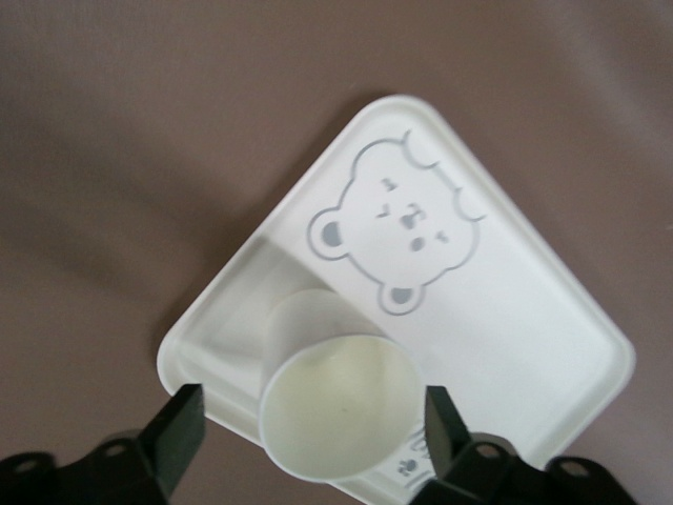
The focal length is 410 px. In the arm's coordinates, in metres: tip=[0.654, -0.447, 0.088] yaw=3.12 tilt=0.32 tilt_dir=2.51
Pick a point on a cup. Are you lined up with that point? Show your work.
Cup: at (337, 404)
Where the gripper would land: (283, 320)
Error right in the picture: about 0.020 m
Error up in the picture: about -0.029 m
Picture right, in the arm's axes = (cos(yaw), sin(yaw)) = (cos(3.12), sin(3.12)) = (-1.000, 0.022)
Picture up, in the arm's axes = (-sin(yaw), cos(yaw)) = (-0.022, -1.000)
Move = error right * picture right + error up * picture up = 0.020 * (-1.000, 0.022) + (-0.029) * (-0.022, -1.000) = (-0.019, 0.029) m
New position = tip + move = (0.654, -0.447) + (-0.019, 0.029) = (0.635, -0.418) m
Length of the move = sqrt((-0.019)^2 + 0.029^2) = 0.035 m
Lined up (within 0.02 m)? 0.035 >= 0.02, so no
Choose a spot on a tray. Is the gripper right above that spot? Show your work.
Tray: at (526, 327)
Where the gripper would land: (283, 320)
Error right in the picture: about 0.176 m
Error up in the picture: about -0.028 m
Picture right, in the arm's axes = (cos(yaw), sin(yaw)) = (cos(3.12), sin(3.12)) = (-1.000, 0.022)
Picture up, in the arm's axes = (-sin(yaw), cos(yaw)) = (-0.022, -1.000)
Move = error right * picture right + error up * picture up = 0.176 * (-1.000, 0.022) + (-0.028) * (-0.022, -1.000) = (-0.175, 0.032) m
New position = tip + move = (0.654, -0.447) + (-0.175, 0.032) = (0.479, -0.415) m
Length of the move = sqrt((-0.175)^2 + 0.032^2) = 0.178 m
Lined up (within 0.02 m)? 0.178 >= 0.02, so no
